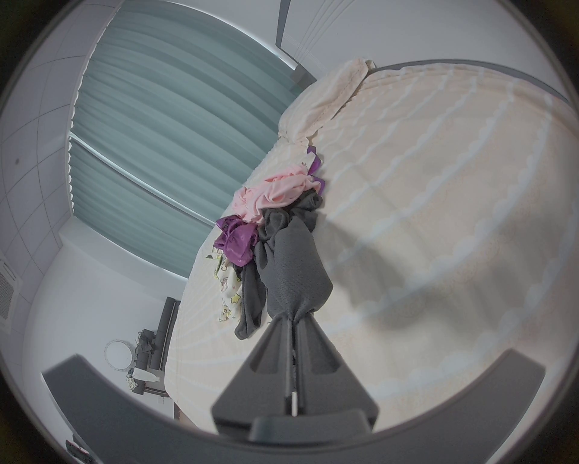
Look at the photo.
The surface at (294, 204) is farther from the camera than the surface at (399, 187) by 0.111 meters.
The distance from the camera to the surface at (196, 304) is 0.721 meters.
Between the surface at (161, 288) and the surface at (400, 327), the object deeper in the scene is the surface at (161, 288).
